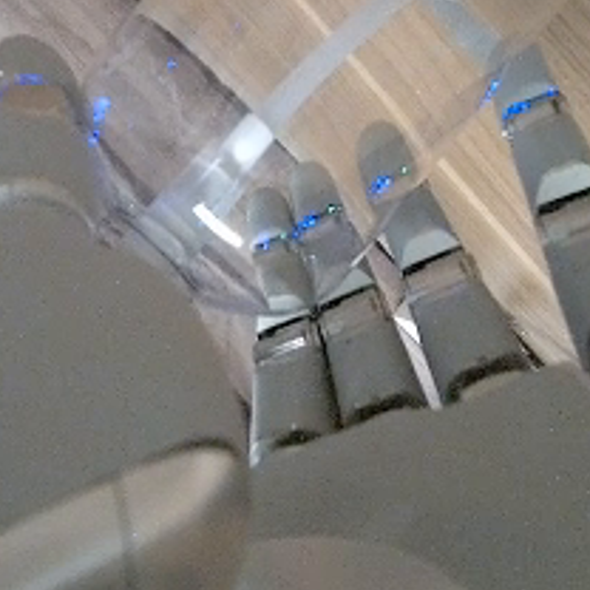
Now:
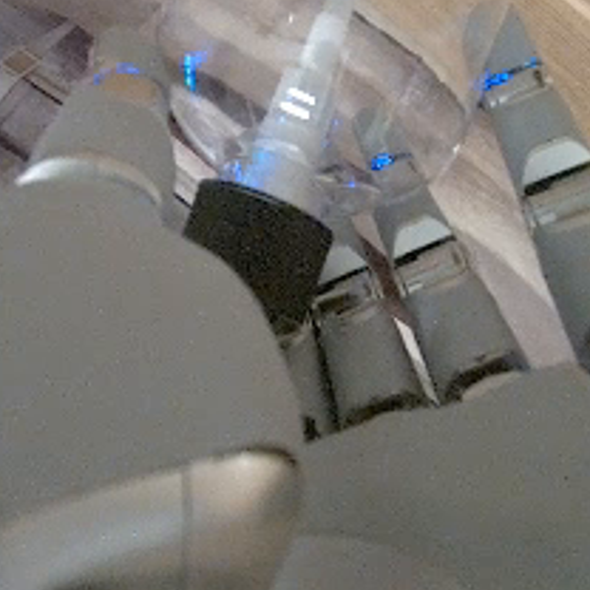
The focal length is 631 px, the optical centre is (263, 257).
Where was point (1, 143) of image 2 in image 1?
out of view
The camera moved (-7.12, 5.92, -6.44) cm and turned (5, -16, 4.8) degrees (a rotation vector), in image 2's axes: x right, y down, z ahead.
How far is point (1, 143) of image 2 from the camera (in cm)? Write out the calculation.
Match in image 1: out of view, so can't triangulate
Depth ≈ 49.3 cm
